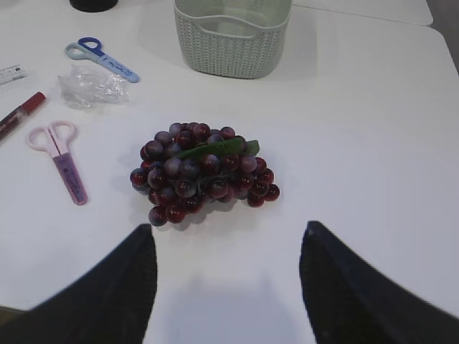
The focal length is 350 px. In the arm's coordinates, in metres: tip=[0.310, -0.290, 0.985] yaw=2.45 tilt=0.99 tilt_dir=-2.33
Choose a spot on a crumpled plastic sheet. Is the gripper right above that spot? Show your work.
Crumpled plastic sheet: at (93, 86)
Spot straight below the gripper: (197, 323)
Error right in the picture ≈ -0.147 m
Error up in the picture ≈ 0.292 m
Picture right, in the arm's axes = (cos(yaw), sin(yaw)) = (cos(2.45), sin(2.45)) = (-0.770, 0.638)
Picture up, in the arm's axes = (-sin(yaw), cos(yaw)) = (-0.638, -0.770)
Move = error right × picture right + error up × picture up = -0.147 × (-0.770, 0.638) + 0.292 × (-0.638, -0.770) = (-0.073, -0.319) m
Goal = tip + move = (0.310, -0.290) + (-0.073, -0.319) = (0.237, -0.609) m
Distance to move = √((-0.073)² + (-0.319)²) = 0.327 m
Lined up (within 0.02 m)? 0.327 ≥ 0.02, so no
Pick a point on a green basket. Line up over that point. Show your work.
Green basket: at (229, 32)
Spot straight below the gripper: (197, 323)
Error right in the picture ≈ 0.027 m
Error up in the picture ≈ 0.336 m
Picture right, in the arm's axes = (cos(yaw), sin(yaw)) = (cos(2.45), sin(2.45)) = (-0.770, 0.638)
Picture up, in the arm's axes = (-sin(yaw), cos(yaw)) = (-0.638, -0.770)
Move = error right × picture right + error up × picture up = 0.027 × (-0.770, 0.638) + 0.336 × (-0.638, -0.770) = (-0.235, -0.241) m
Goal = tip + move = (0.310, -0.290) + (-0.235, -0.241) = (0.075, -0.531) m
Distance to move = √((-0.235)² + (-0.241)²) = 0.337 m
Lined up already (within 0.02 m)? 0.337 ≥ 0.02, so no
